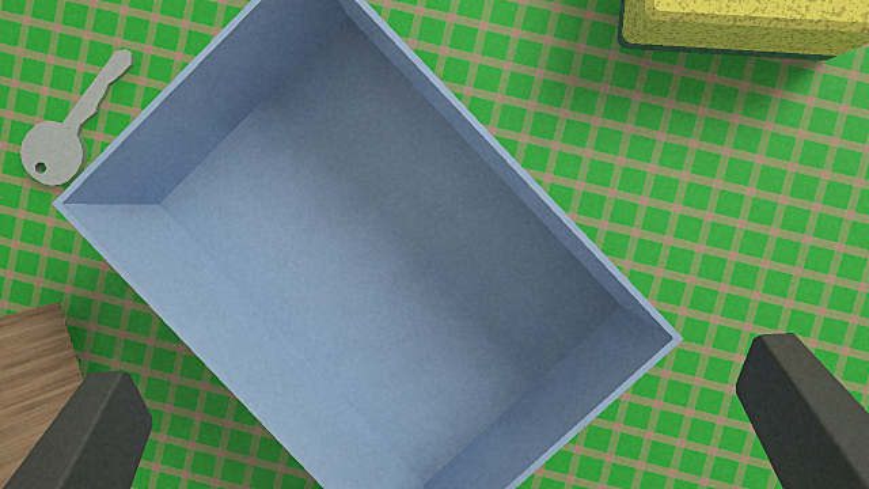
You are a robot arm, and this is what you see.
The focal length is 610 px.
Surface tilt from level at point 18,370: 65 deg
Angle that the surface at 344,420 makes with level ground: 90 deg
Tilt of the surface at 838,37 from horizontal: 89 deg
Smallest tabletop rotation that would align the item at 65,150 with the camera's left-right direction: 42 deg
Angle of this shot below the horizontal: 86 deg
